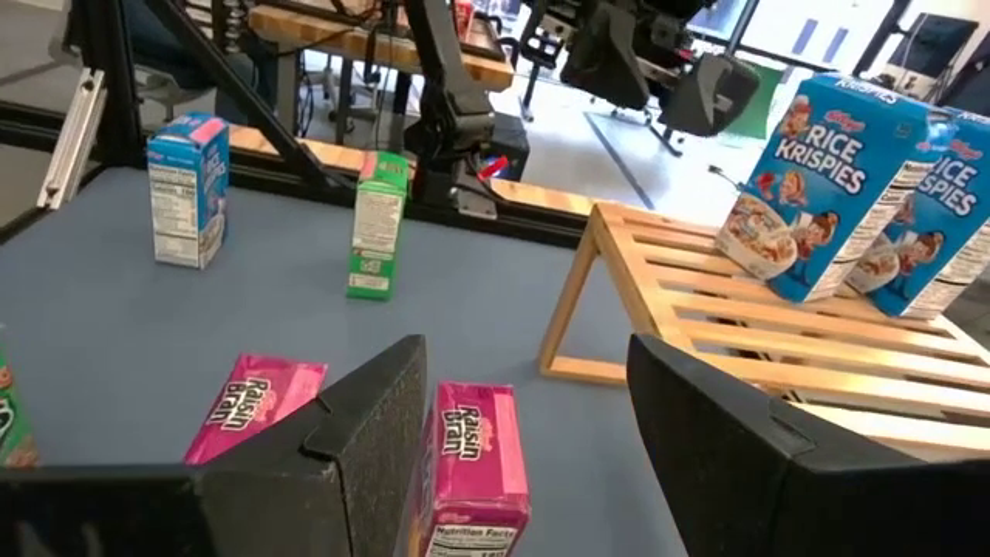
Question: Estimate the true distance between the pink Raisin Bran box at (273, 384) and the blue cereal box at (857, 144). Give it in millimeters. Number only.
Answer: 328

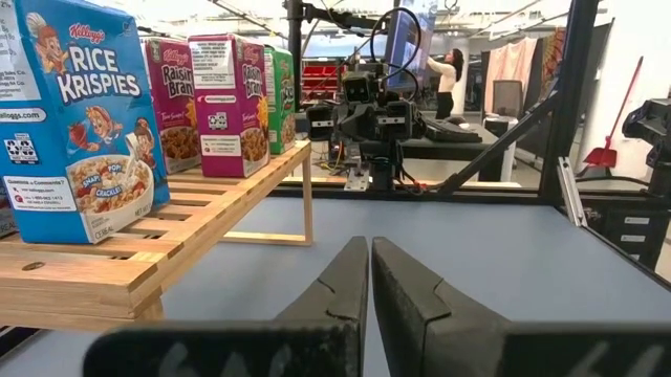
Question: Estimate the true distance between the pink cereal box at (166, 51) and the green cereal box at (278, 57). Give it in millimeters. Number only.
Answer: 124

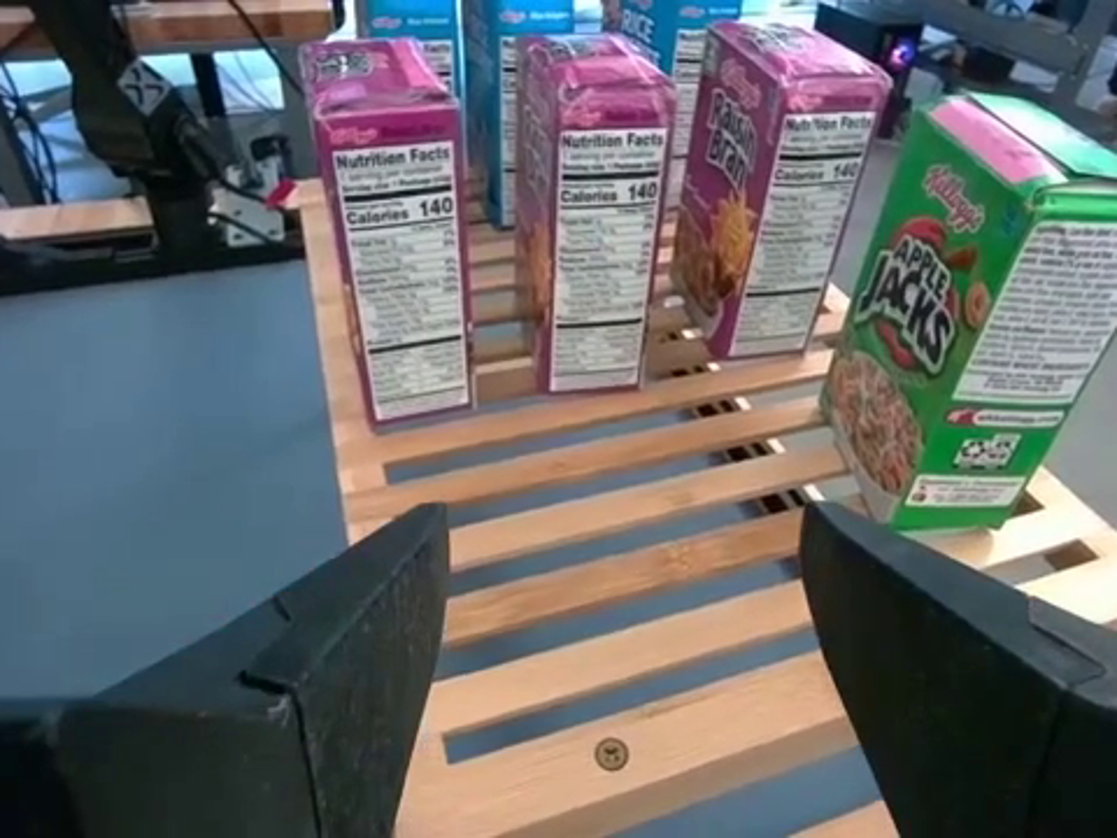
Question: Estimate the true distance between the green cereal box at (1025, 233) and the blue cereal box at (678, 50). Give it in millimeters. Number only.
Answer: 249

